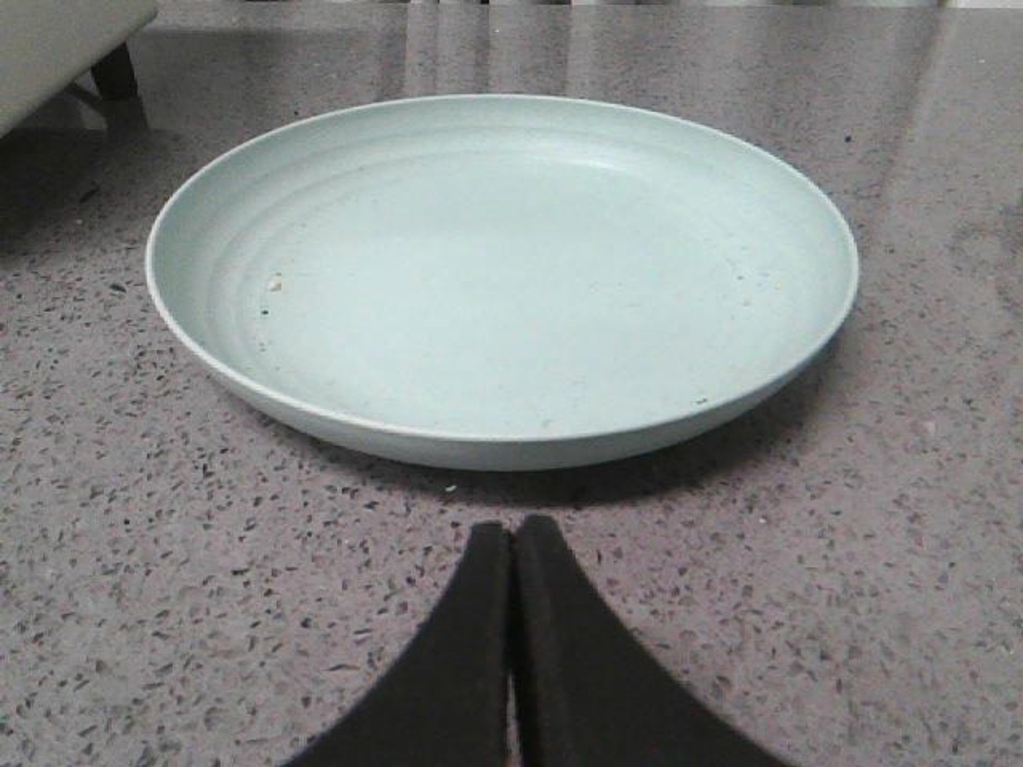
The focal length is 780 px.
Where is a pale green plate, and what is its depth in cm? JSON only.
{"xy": [449, 280], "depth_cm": 25.0}
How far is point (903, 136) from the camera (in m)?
0.357
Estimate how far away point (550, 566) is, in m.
0.097
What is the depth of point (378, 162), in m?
0.301
